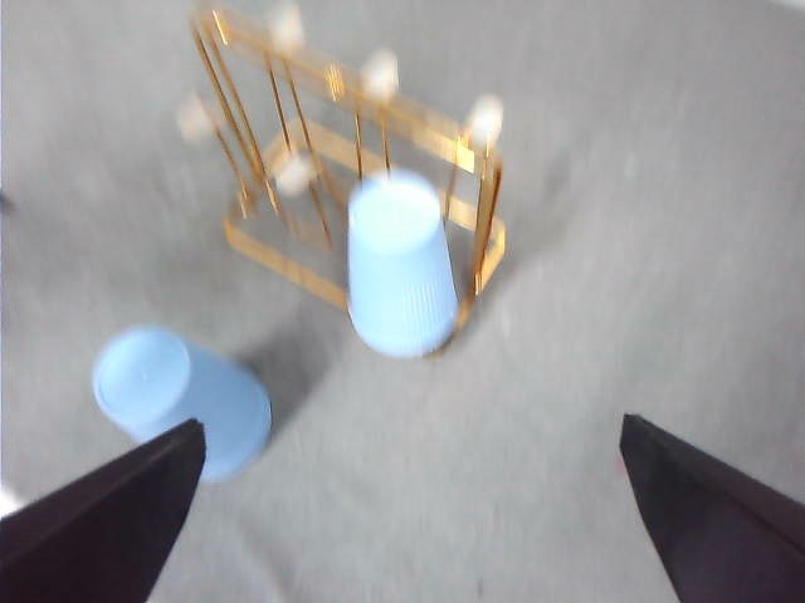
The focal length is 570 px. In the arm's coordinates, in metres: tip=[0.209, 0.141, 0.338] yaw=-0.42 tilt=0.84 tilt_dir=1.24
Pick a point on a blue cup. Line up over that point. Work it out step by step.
Blue cup: pixel (404, 302)
Going straight down, the gripper lands at: (450, 541)
Offset right in the image ≈ -0.024 m
Offset up in the image ≈ 0.138 m
Image right, in the arm's axes = (cos(yaw), sin(yaw)) = (cos(-0.42), sin(-0.42)) = (0.913, -0.408)
Image up, in the arm's axes = (-sin(yaw), cos(yaw)) = (0.408, 0.913)
Move = offset right × image right + offset up × image up = -0.024 × (0.913, -0.408) + 0.138 × (0.408, 0.913) = (0.034, 0.136) m
Target = tip + move = (0.209, 0.141) + (0.034, 0.136) = (0.243, 0.277) m
Distance to move = √(0.034² + 0.136²) = 0.140 m
Already lined up (within 0.02 m)? 0.140 ≥ 0.02, so no
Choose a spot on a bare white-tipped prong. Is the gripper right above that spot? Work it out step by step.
Bare white-tipped prong: pixel (286, 28)
Going straight down, the gripper lands at: (450, 541)
Offset right in the image ≈ -0.108 m
Offset up in the image ≈ 0.327 m
Image right, in the arm's axes = (cos(yaw), sin(yaw)) = (cos(-0.42), sin(-0.42)) = (0.913, -0.408)
Image up, in the arm's axes = (-sin(yaw), cos(yaw)) = (0.408, 0.913)
Move = offset right × image right + offset up × image up = -0.108 × (0.913, -0.408) + 0.327 × (0.408, 0.913) = (0.035, 0.343) m
Target = tip + move = (0.209, 0.141) + (0.035, 0.343) = (0.244, 0.484) m
Distance to move = √(0.035² + 0.343²) = 0.345 m
Lined up (within 0.02 m)? 0.345 ≥ 0.02, so no
